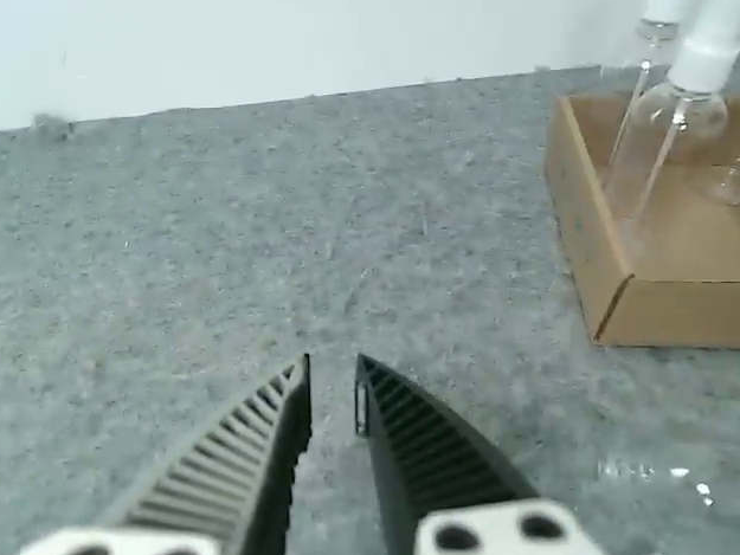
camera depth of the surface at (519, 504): 0.078 metres.
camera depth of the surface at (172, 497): 0.082 metres.
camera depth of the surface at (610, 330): 0.246 metres.
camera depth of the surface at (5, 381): 0.266 metres.
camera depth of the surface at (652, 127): 0.272 metres.
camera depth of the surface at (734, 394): 0.233 metres.
